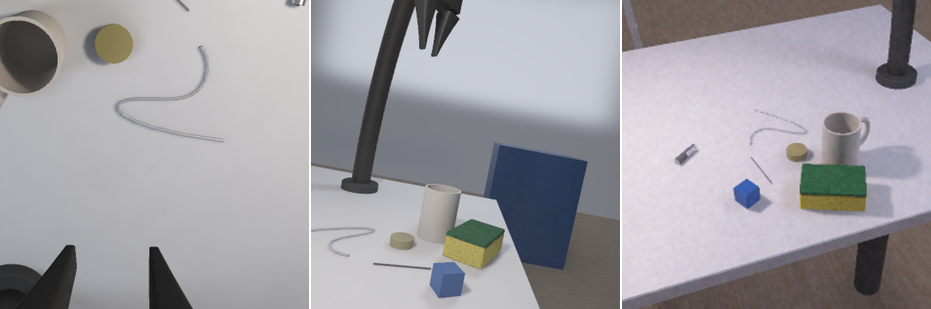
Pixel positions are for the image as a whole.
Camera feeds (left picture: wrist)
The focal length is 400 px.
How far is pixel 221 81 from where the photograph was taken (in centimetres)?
45.2

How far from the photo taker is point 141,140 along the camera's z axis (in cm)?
46.4

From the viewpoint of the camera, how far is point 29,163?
0.454m

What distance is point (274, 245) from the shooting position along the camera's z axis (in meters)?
0.553

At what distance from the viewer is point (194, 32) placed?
1.398ft

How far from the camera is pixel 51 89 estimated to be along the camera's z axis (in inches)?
16.76

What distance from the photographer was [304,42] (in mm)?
449

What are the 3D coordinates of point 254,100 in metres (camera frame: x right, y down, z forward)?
(0.115, -0.062, 0.467)

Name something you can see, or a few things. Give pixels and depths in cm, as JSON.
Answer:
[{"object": "cap", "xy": [114, 43], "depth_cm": 40.3}, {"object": "mug", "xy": [22, 55], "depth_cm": 40.4}]

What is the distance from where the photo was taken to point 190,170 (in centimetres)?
48.9
